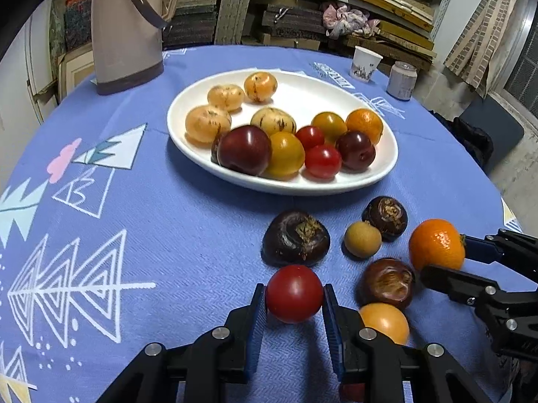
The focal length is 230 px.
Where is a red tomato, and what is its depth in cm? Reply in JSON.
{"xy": [294, 294], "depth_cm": 10.7}
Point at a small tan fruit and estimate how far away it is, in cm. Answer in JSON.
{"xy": [363, 239], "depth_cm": 16.2}
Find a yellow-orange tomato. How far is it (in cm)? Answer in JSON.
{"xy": [385, 321], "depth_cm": 11.6}
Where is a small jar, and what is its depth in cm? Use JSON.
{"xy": [402, 79], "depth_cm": 39.7}
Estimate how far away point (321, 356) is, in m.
0.129
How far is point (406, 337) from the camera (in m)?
0.115
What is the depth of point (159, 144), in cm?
20.4
